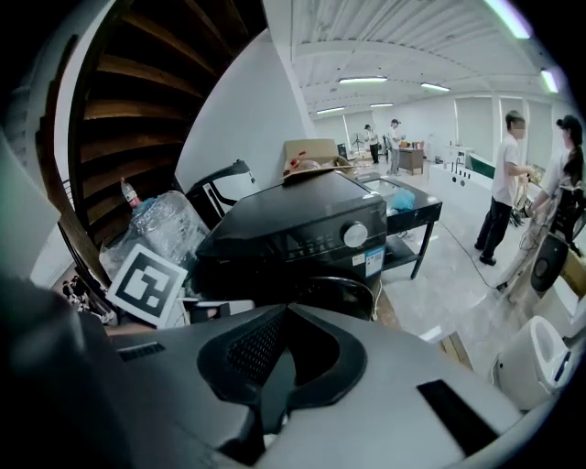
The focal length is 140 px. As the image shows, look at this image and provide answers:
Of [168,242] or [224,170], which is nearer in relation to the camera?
[168,242]

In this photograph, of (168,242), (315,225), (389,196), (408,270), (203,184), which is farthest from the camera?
(408,270)

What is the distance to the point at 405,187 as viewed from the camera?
93.9cm

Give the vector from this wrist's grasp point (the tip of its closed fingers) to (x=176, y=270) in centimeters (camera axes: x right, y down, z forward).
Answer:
(-12.1, -1.3, 1.8)

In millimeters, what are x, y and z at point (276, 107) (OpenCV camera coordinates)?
(-162, -1344, 1156)

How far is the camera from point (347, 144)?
16.774ft

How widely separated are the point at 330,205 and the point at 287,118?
147.8 cm

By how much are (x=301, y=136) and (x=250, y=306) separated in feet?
5.544

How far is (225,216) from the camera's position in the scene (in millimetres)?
609

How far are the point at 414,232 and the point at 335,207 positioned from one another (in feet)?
6.520

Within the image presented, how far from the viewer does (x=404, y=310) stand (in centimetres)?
89.3

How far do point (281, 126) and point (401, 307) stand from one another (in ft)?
6.931

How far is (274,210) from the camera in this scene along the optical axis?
0.463 metres

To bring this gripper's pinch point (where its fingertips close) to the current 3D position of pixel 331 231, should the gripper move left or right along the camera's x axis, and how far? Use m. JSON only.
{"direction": "right", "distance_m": 0.106}

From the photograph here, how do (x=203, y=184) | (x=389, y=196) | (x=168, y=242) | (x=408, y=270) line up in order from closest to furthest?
(x=168, y=242) < (x=389, y=196) < (x=203, y=184) < (x=408, y=270)

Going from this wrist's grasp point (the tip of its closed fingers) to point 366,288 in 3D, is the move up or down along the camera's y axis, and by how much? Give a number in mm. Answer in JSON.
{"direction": "down", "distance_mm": 122}

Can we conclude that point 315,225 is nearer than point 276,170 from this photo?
Yes

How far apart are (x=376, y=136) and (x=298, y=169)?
18.373ft

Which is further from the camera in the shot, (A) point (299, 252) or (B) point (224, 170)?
(B) point (224, 170)

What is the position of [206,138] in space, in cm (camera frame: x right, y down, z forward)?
(-94.4, -106.8, 121.6)

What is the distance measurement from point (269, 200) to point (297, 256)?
0.323 meters

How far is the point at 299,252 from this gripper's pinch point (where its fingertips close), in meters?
0.255

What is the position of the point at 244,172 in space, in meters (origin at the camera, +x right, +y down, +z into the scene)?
(-0.435, -0.569, 1.173)

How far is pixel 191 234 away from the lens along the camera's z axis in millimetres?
683

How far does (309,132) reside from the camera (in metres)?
1.503

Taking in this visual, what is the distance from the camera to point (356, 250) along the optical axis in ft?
1.188

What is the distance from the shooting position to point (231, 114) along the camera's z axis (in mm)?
1122
